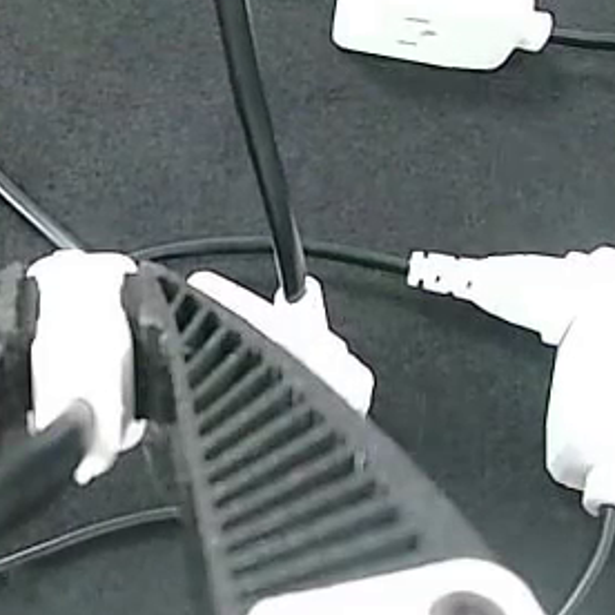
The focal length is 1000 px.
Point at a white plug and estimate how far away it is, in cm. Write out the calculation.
Location: (81, 371)
Edges: (30, 367), (134, 367)
Size in pixels = 134 - 30 = 104 px
Real size ~ 1.2 cm
Distance = focal length * real size / size in pixels = 1000 * 1.2 / 104 = 11.5 cm
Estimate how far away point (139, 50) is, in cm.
27.6
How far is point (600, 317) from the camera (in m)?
0.213
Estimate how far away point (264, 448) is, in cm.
10.0
